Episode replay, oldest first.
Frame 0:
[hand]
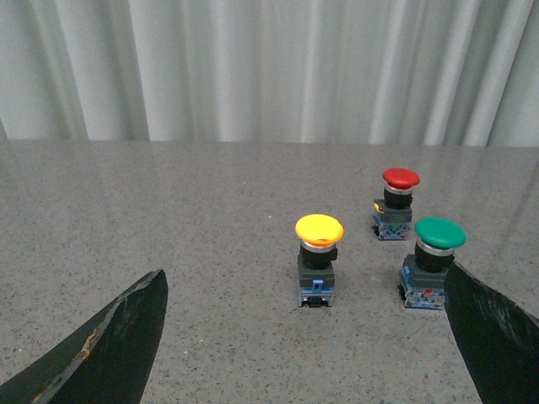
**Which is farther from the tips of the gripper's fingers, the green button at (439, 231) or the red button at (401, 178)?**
red button

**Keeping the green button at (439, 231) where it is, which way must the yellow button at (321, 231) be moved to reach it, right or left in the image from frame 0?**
right

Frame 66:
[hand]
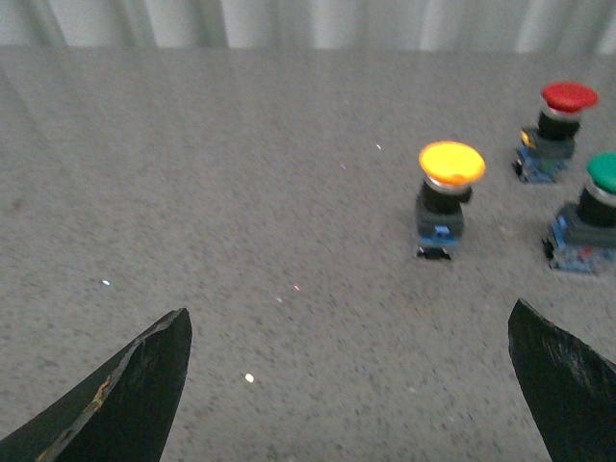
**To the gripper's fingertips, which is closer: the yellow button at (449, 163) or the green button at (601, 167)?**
yellow button

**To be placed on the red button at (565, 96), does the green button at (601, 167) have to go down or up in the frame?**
up

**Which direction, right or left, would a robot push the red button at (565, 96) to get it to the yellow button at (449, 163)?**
left

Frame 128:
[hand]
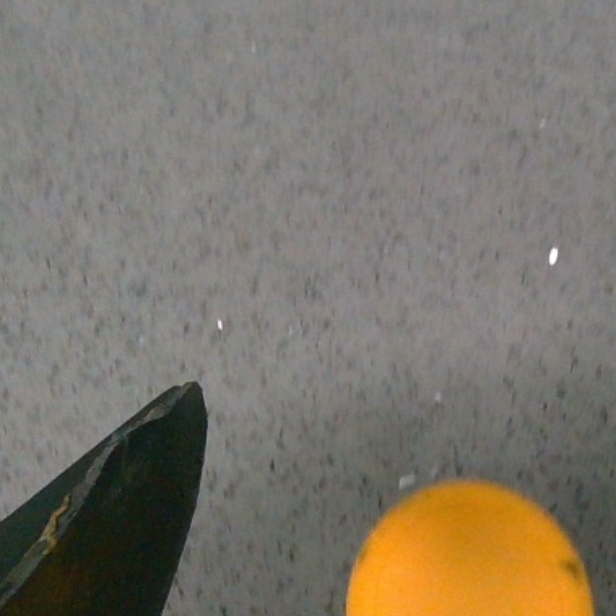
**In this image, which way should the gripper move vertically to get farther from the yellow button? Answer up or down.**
up

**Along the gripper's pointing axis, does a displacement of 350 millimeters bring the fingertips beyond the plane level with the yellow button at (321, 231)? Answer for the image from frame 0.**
yep

